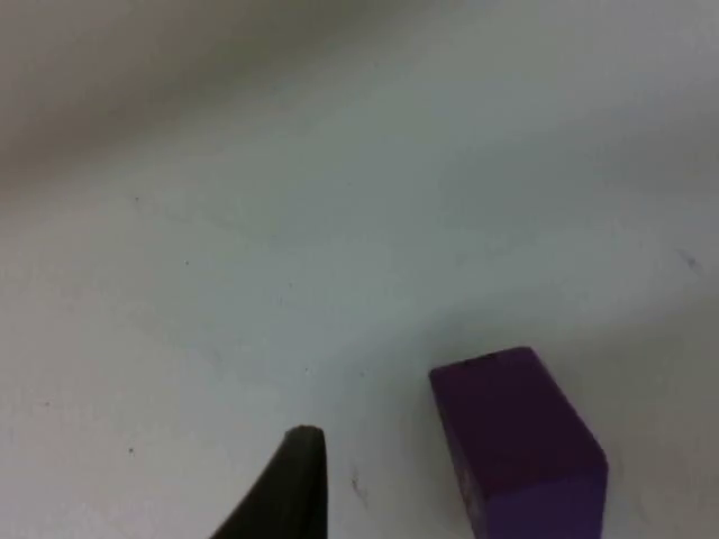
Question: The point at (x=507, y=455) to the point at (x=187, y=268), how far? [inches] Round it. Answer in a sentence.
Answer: The vector from the point at (x=507, y=455) to the point at (x=187, y=268) has a length of 4 inches.

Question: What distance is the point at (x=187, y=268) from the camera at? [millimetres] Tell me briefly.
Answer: The depth of the point at (x=187, y=268) is 192 millimetres.

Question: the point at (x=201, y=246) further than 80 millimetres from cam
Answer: yep

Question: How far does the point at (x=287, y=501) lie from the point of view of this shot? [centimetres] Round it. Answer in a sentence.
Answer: The camera is separated from the point at (x=287, y=501) by 9 centimetres.

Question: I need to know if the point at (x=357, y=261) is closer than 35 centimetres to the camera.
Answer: yep

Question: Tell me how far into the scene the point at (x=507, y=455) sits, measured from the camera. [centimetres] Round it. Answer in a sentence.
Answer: The estimated depth of the point at (x=507, y=455) from the camera is 16 centimetres.

